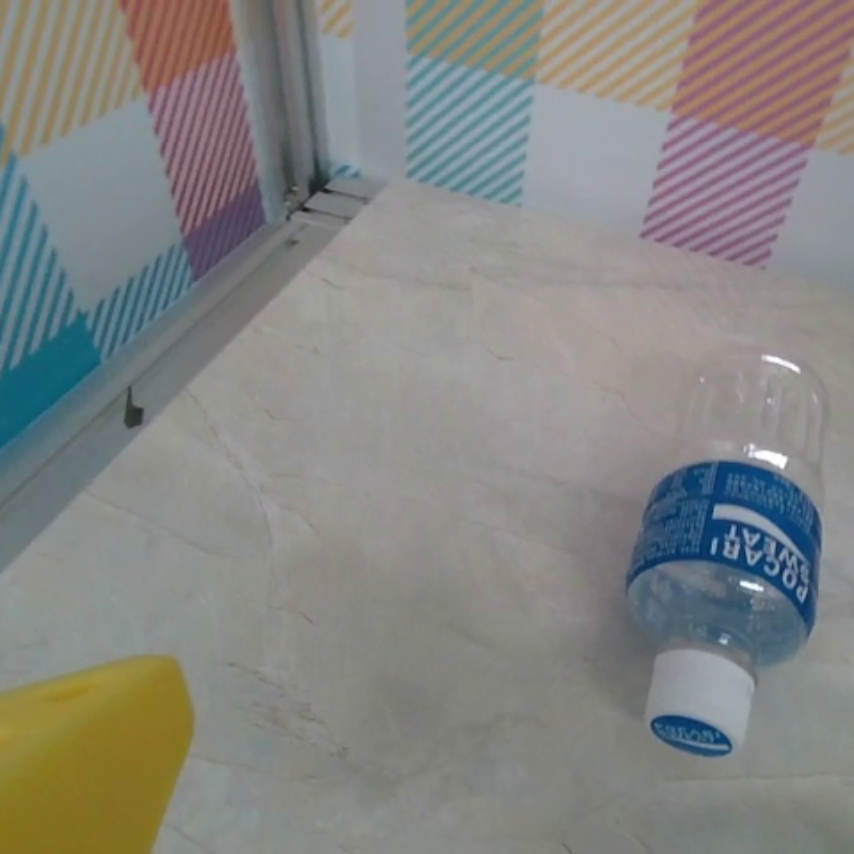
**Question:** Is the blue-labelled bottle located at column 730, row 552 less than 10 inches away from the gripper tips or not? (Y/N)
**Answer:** Y

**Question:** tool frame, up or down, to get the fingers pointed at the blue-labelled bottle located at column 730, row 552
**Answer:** down

